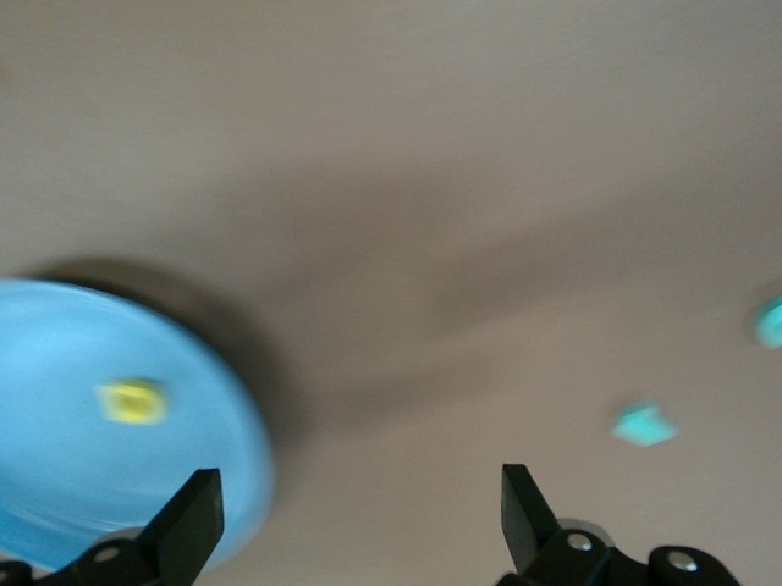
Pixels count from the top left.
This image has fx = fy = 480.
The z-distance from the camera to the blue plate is 29 cm.
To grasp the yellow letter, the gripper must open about 3 cm.
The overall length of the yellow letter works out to 4 cm.
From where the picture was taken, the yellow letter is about 26 cm away.
